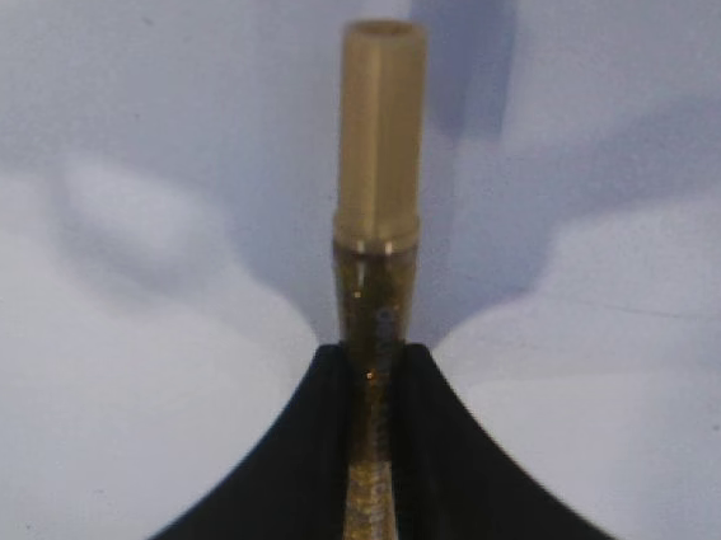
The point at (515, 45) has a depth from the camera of 93 millimeters.
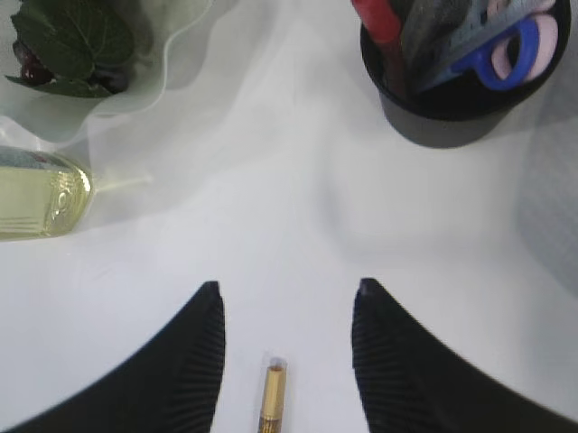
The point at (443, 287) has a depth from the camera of 280 millimeters.
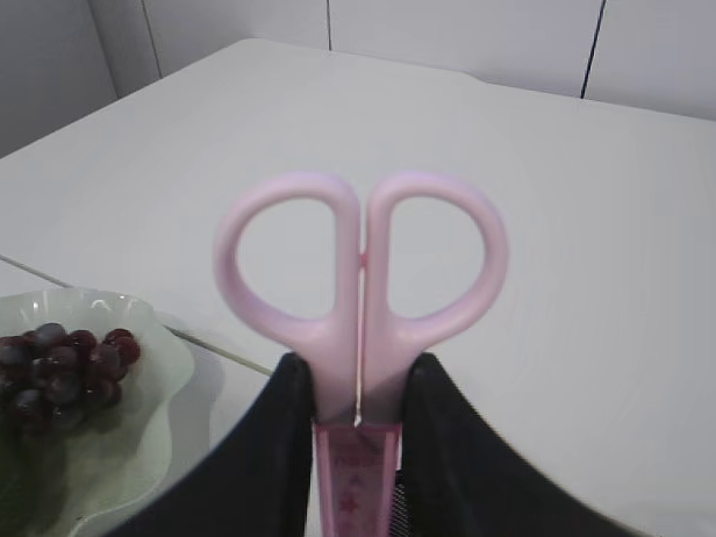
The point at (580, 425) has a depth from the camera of 365 millimeters.
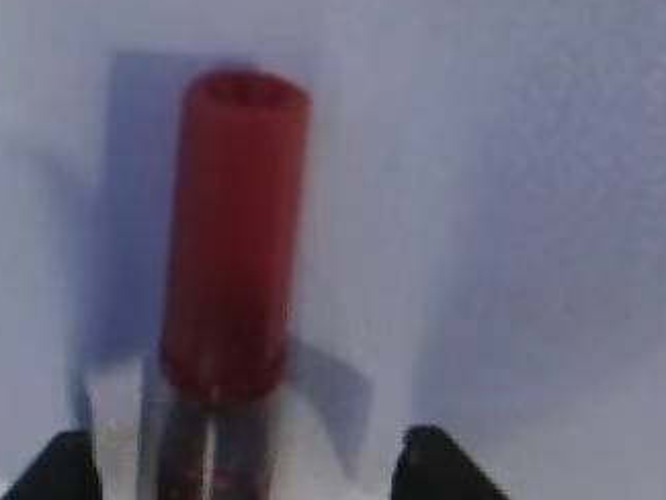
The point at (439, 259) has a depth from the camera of 116 millimeters.
